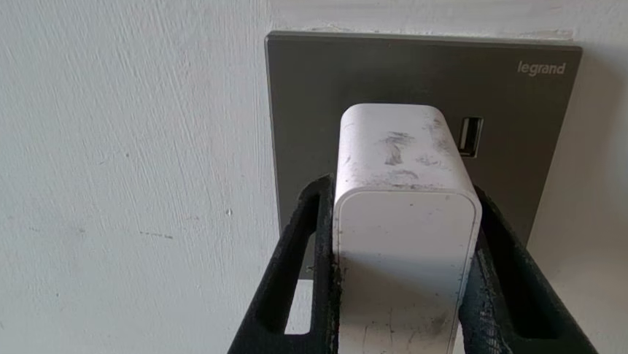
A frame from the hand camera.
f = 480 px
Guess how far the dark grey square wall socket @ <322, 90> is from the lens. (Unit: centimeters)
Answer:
roughly 15 centimeters
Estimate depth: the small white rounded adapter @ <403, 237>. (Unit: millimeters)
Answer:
roughly 96 millimeters
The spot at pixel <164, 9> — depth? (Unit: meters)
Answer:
roughly 0.15 meters
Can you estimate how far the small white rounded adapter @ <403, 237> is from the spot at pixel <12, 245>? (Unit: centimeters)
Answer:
roughly 17 centimeters
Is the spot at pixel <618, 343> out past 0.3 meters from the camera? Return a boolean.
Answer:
false
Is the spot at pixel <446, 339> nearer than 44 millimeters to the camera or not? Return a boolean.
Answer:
false
